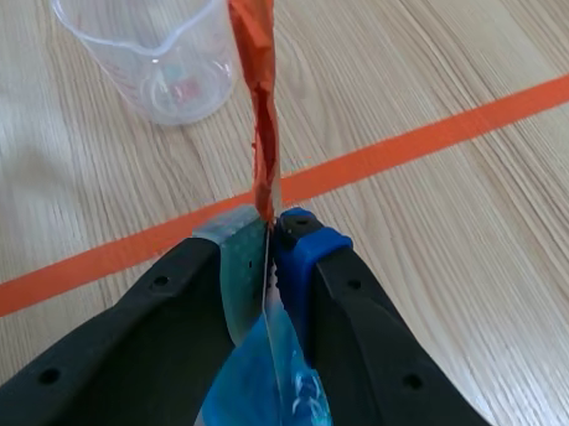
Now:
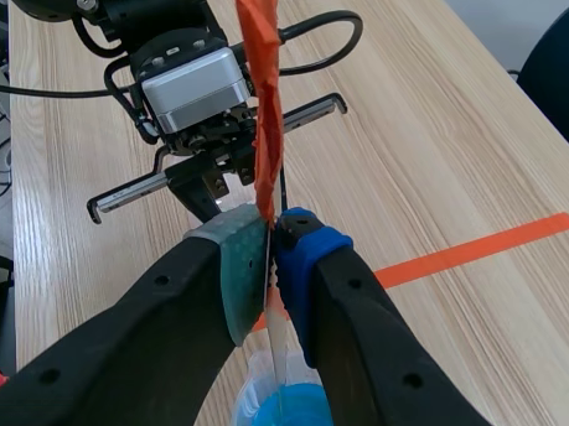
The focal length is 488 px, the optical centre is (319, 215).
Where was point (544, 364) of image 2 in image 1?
out of view
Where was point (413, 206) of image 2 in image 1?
[439, 46]
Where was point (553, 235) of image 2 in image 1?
out of view
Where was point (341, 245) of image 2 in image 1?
on the gripper
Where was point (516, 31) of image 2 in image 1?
out of view
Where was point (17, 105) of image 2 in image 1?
out of view
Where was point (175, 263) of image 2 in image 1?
on the gripper
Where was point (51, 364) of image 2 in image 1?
on the gripper
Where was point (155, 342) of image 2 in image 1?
on the gripper
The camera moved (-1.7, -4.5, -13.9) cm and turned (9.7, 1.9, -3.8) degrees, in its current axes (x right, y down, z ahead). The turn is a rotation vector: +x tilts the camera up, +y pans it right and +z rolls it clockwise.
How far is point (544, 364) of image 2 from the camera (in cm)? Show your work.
Same point in image 1: out of view, so can't triangulate
Depth ≈ 40.9 cm
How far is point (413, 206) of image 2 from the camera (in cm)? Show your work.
Same point in image 1: (439, 46)
Lens distortion: small
Corrected for the turn = (439, 46) rotated by (-9.7, -1.9, 3.8) degrees = (425, 142)
Disparity in y = 142 − 206 = -64 px
Pixels from centre = 142 − 215 = -73 px
Depth = (focal length × move down − pixels from centre × move ahead) ÷ disparity = (488 × (-4.5) − (-73) × (-13.9)) ÷ (-64) = (-2196 − 1014.7) ÷ (-64) = -3210.7 ÷ (-64) = 50.2 cm
